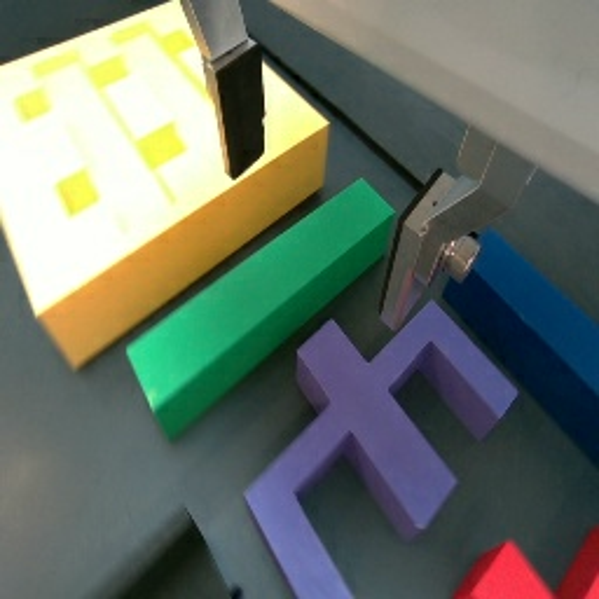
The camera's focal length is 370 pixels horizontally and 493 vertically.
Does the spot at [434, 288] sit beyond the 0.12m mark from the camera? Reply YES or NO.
YES
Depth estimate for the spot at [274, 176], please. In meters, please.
It's roughly 0.285m from the lens.
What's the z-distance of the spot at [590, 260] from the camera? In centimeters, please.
I'd say 26.6cm.
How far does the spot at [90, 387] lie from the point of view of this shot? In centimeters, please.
24.4cm, roughly.
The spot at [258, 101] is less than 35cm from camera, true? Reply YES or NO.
YES
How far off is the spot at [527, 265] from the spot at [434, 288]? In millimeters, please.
Somewhere around 65mm.
